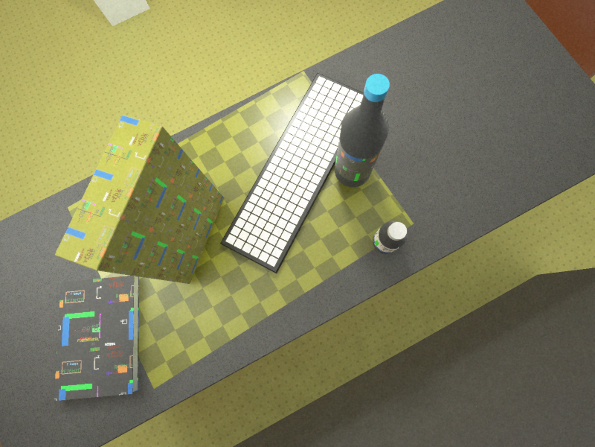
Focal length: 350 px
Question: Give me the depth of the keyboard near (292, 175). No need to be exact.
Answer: Measured from the camera, the keyboard near (292, 175) is 73 centimetres away.

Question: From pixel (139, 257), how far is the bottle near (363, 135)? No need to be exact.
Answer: Measured point to point, pixel (139, 257) and the bottle near (363, 135) are 37 centimetres apart.

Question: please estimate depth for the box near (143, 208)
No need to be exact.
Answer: The box near (143, 208) appears at a camera distance of 46 centimetres.

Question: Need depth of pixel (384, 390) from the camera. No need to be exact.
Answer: The z-distance from the camera to pixel (384, 390) is 96 centimetres.

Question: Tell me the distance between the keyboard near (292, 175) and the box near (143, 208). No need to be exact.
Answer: A straight line from the keyboard near (292, 175) to the box near (143, 208) would be 34 centimetres long.

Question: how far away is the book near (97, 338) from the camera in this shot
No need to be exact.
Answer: In this image, the depth of the book near (97, 338) is roughly 67 centimetres.

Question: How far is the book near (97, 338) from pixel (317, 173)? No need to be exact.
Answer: The estimated distance from pixel (317, 173) to the book near (97, 338) is 54 centimetres.

